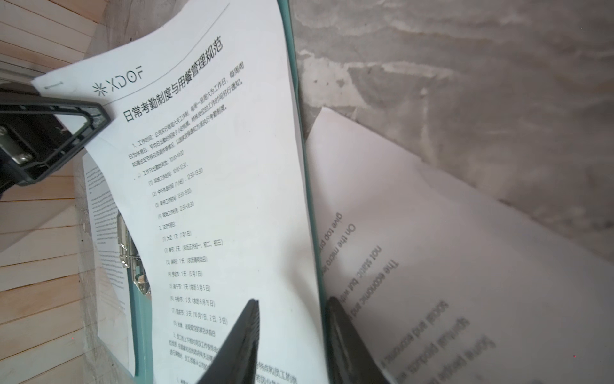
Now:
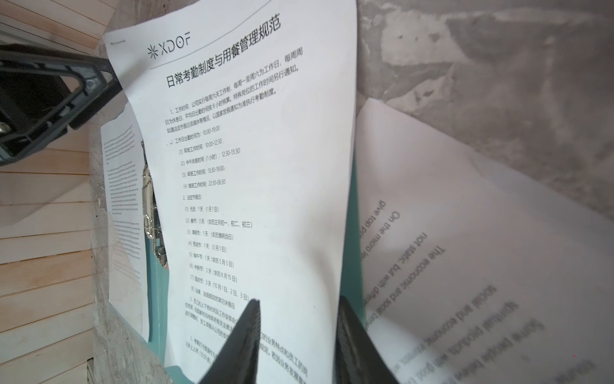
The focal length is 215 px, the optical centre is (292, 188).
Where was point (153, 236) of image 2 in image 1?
[133, 264]
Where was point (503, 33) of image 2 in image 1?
[390, 83]
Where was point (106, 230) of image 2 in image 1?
[90, 255]
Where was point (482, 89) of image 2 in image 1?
[378, 132]
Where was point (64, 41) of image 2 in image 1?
[45, 70]
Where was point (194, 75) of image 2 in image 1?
[153, 106]
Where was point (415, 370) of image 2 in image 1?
out of view
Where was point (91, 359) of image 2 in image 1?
out of view
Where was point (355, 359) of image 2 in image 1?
on the gripper
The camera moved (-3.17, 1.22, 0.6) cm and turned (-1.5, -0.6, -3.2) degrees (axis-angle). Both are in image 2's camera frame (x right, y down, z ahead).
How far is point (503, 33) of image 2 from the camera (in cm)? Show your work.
In image 1: (390, 83)
Lens distortion: small, but non-square pixels can throw off triangulation
Depth ≈ 7.2 cm
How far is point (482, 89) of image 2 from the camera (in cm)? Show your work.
In image 1: (378, 132)
Lens distortion: small
With the camera's turn undone = (378, 132) rotated by (1.5, 0.6, 3.2) degrees = (384, 131)
Shift in x = 384 - 482 = -98 px
Pixels from centre = 384 - 292 = 92 px
Depth = (focal length × move right - pixels from centre × move ahead) / shift = (215 × (-3.17) - 92 × 0.6) / (-98) = (-681.55 - 55.2) / (-98) = -736.75 / (-98) = 7.5 cm
